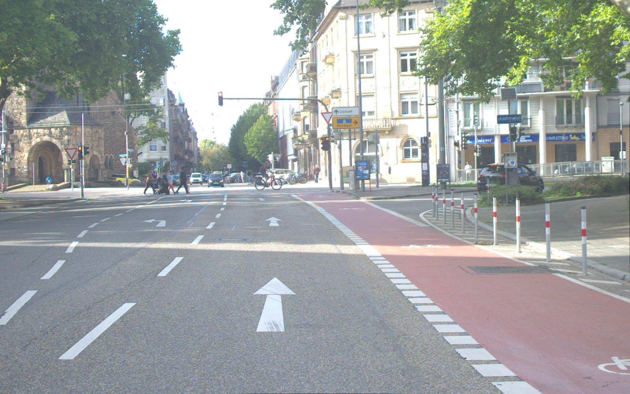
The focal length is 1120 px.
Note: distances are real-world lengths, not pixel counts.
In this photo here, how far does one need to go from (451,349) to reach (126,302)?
14.8ft

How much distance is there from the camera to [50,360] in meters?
8.78

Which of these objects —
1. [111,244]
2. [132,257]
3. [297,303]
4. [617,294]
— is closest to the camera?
[297,303]

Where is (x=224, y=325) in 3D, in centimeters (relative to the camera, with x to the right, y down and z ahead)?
(-83, 124, 1055)

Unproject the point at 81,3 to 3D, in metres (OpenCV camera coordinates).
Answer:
(-10.54, -8.58, 51.26)

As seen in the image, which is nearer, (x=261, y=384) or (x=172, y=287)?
(x=261, y=384)

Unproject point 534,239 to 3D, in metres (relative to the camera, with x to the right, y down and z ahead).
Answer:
(4.35, 0.91, 22.03)

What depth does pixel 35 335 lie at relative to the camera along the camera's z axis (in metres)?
9.98

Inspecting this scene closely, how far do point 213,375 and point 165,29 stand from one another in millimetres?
57662

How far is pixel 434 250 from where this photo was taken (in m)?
20.2

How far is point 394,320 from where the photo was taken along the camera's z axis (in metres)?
10.9

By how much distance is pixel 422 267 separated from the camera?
1679 cm

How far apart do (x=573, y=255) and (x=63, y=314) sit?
9.95 m

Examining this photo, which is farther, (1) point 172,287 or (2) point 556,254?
(2) point 556,254

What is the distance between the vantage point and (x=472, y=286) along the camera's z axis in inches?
551

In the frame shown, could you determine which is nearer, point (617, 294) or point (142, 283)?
point (617, 294)

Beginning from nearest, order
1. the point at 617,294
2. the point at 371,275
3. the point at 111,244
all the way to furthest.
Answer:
1. the point at 617,294
2. the point at 371,275
3. the point at 111,244

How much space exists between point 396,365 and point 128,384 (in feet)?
6.88

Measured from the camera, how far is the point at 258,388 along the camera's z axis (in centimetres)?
768

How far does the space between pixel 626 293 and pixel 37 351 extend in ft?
23.9

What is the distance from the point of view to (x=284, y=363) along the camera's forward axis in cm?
868

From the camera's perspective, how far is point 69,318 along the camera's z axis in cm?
1103

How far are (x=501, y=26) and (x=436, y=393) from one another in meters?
21.8
